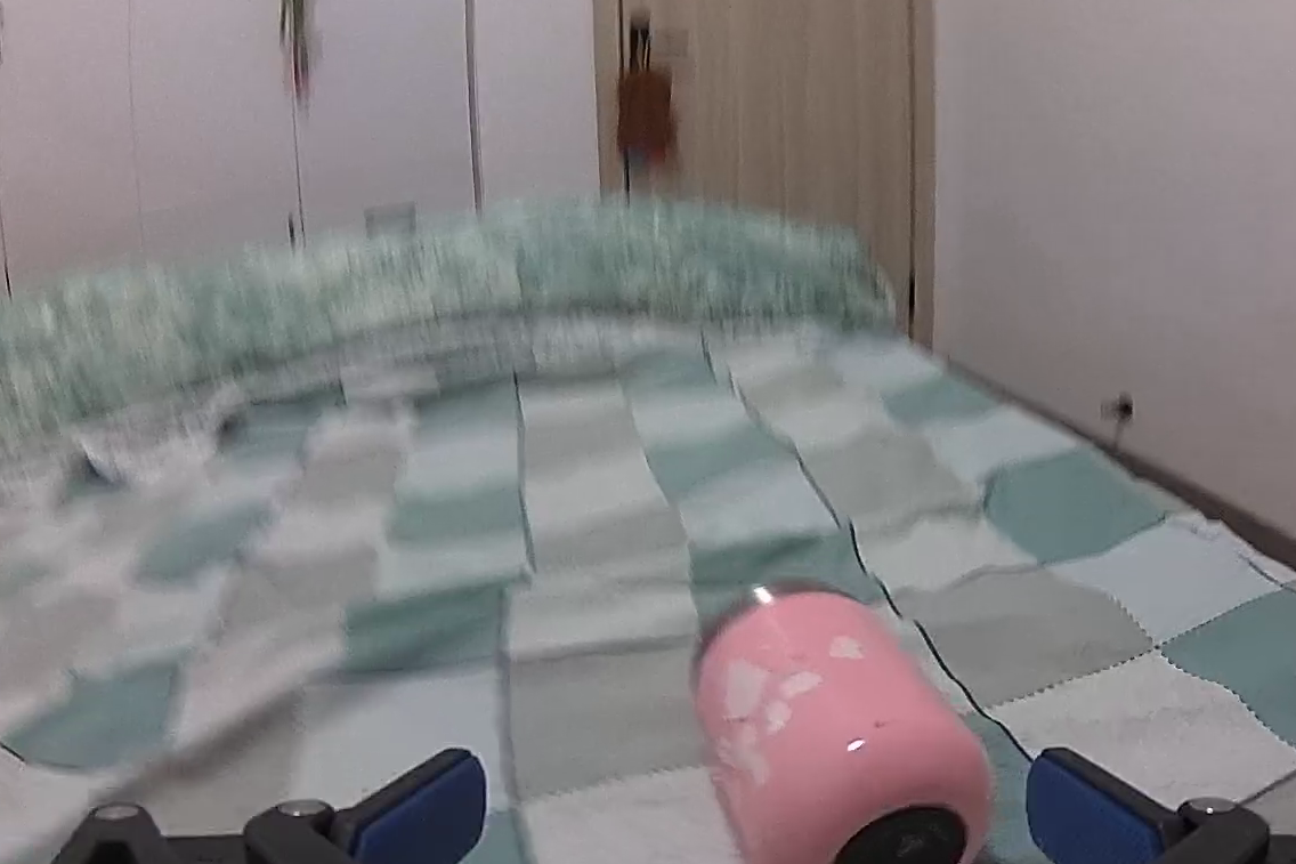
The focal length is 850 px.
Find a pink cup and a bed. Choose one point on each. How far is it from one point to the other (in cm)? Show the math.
Pink cup: pixel (841, 764), depth ~ 23.9 cm
Bed: pixel (593, 516), depth ~ 57.1 cm
Difference across the image ~ 16.0 cm
Depth difference = 57.1 - 23.9 = 33.2 cm
Distance = sqrt(difference across the image**2 + depth difference**2) = sqrt(16.0**2 + 33.2**2) = 36.9 cm
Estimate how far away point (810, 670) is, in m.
0.27
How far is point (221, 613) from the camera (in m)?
0.44
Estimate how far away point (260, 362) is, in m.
0.78
